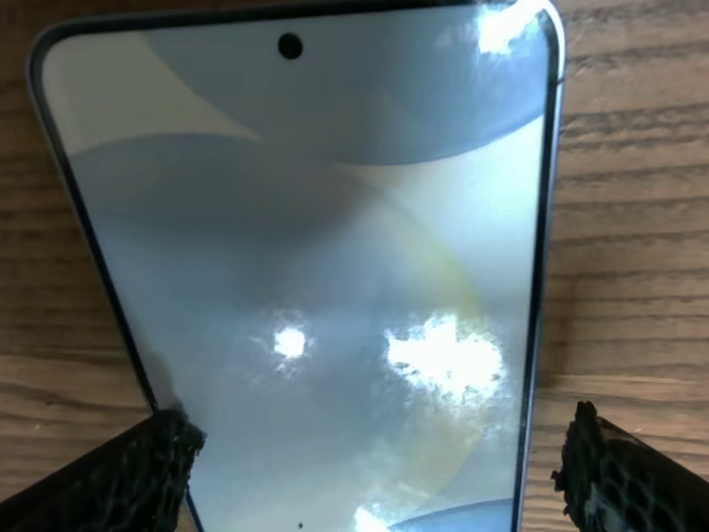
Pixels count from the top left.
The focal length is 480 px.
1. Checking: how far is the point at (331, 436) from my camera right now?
About 9.9 cm.
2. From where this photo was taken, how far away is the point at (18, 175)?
It's about 8.6 cm away.
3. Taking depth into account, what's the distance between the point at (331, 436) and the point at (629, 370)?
Approximately 6.6 cm.
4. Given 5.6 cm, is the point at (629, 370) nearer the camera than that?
no
